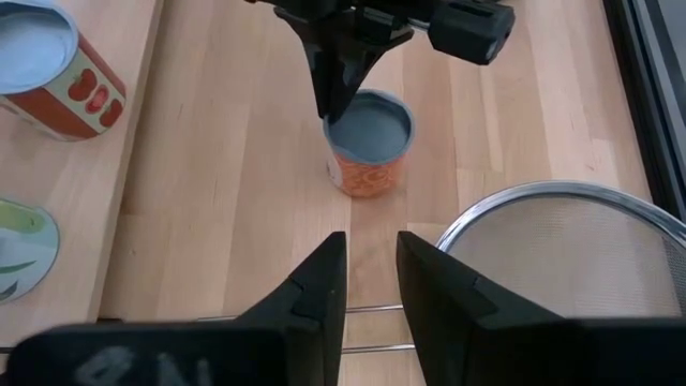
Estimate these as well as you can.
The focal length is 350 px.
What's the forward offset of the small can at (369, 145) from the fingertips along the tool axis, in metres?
0.152 metres
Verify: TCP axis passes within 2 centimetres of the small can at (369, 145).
yes
